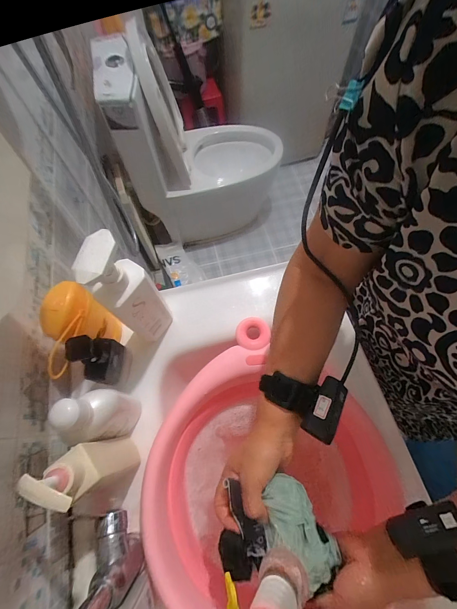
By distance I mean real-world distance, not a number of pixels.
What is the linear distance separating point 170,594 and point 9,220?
1.839 feet

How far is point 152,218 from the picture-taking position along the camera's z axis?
129.8 centimetres

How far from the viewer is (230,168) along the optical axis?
1.264 m

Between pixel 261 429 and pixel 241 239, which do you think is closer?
pixel 261 429

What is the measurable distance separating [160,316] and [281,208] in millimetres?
1295

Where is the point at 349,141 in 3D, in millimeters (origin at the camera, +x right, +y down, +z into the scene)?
(94, -126, 213)

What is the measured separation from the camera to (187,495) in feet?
1.510

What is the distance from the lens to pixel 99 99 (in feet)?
2.683

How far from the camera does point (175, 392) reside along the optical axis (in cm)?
50.4

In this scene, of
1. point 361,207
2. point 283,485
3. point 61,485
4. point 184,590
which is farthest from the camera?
point 184,590

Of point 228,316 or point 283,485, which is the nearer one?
point 283,485

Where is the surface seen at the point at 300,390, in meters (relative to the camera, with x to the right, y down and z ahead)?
(0.086, 0.103, 0.331)

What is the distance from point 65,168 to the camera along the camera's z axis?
653 millimetres

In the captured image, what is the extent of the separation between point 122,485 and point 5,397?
0.731 feet

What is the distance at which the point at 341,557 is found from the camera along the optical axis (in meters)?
0.332

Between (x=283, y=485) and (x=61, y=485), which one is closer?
(x=61, y=485)

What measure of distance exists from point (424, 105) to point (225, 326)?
41.6cm

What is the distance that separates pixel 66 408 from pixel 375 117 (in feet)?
1.270

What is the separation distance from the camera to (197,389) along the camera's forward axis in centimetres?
45.6

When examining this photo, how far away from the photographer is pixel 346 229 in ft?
0.863

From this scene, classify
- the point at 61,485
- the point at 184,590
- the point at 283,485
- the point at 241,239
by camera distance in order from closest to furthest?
the point at 61,485 < the point at 283,485 < the point at 184,590 < the point at 241,239

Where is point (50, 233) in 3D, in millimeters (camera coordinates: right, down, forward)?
(-328, -130, 507)

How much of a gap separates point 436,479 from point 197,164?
140.2cm
